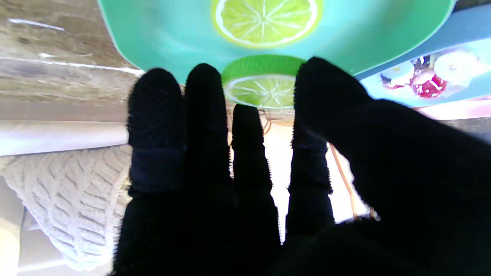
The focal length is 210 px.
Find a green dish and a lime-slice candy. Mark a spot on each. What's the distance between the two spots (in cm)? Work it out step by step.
Green dish: pixel (353, 29), depth ≈ 11.3 cm
Lime-slice candy: pixel (258, 23), depth ≈ 10.7 cm
Offset in the image plane ≈ 5.2 cm
Depth offset = 11.3 − 10.7 = 0.6 cm
Total distance = √(offset in the image plane² + depth offset²) = √(5.2² + 0.6²) = 5.2 cm
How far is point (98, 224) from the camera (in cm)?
26.9
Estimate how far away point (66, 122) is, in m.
0.27
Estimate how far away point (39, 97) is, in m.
0.26
